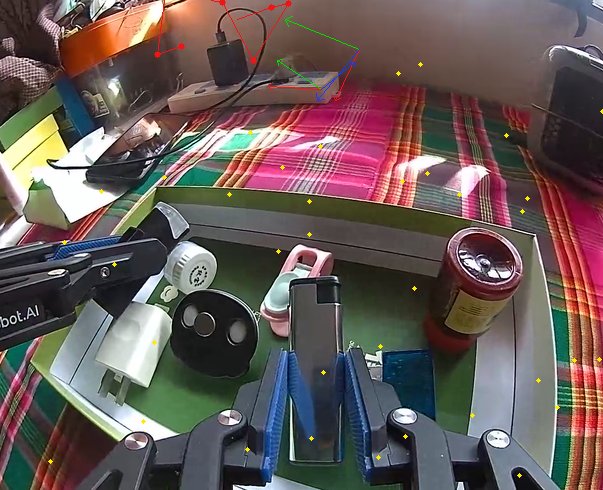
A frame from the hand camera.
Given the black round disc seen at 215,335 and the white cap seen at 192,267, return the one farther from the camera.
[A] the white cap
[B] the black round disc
[A] the white cap
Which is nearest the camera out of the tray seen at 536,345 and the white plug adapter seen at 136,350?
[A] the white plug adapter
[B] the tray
[B] the tray
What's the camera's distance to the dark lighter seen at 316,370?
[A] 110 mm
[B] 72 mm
[A] 110 mm
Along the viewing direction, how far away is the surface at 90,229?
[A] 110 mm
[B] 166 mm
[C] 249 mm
[C] 249 mm
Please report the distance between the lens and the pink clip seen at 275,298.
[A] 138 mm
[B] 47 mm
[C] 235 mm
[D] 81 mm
[A] 138 mm
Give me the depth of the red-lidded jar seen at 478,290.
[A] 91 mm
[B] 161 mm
[A] 91 mm
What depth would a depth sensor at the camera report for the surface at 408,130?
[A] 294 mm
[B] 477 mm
[A] 294 mm
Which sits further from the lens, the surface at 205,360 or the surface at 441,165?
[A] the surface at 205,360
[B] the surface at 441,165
[B] the surface at 441,165
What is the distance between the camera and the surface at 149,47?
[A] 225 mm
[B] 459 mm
[B] 459 mm
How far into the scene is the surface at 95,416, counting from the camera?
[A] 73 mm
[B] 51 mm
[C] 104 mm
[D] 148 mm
[C] 104 mm
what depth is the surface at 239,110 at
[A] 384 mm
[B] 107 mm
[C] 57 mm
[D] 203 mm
[A] 384 mm
